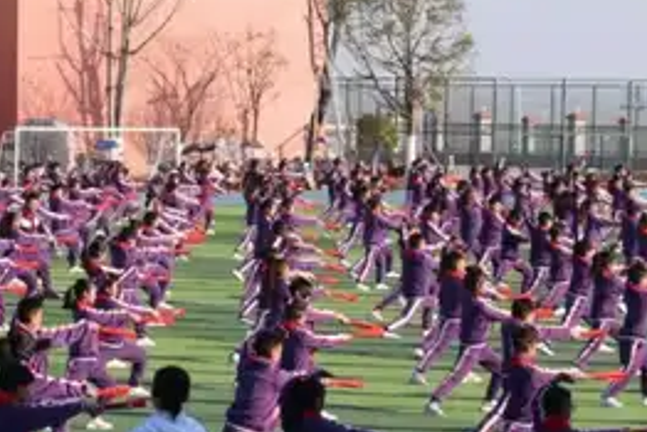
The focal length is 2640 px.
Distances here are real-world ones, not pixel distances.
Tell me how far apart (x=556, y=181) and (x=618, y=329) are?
16343 mm

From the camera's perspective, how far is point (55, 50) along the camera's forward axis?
63.8 meters

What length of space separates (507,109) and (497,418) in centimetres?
5695

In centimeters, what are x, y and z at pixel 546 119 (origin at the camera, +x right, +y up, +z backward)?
(640, 276, -7567)

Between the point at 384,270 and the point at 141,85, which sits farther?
the point at 141,85

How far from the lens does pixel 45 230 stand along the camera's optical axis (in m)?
34.6

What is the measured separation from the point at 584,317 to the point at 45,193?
12835 millimetres

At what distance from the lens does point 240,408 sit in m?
16.2

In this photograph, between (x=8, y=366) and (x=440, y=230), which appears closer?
(x=8, y=366)

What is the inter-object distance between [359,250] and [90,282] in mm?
20801

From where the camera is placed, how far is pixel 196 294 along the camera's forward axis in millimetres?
35405

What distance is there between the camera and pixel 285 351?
18.5 m

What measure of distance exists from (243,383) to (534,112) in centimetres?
6026

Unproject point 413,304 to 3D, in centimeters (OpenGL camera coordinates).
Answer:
(97, -96, -2842)

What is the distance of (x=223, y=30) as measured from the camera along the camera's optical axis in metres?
67.7

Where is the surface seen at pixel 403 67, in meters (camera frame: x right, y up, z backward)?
(2.28, 4.21, -74.98)

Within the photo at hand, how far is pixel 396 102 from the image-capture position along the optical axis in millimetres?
74869

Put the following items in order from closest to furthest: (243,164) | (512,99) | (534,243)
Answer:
(534,243)
(243,164)
(512,99)

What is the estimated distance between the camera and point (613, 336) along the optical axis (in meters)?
24.0

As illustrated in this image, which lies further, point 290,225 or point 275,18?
point 275,18

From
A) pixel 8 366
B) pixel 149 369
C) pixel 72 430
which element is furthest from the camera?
pixel 149 369

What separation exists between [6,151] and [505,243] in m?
27.0

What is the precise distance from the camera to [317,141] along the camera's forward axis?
6786cm
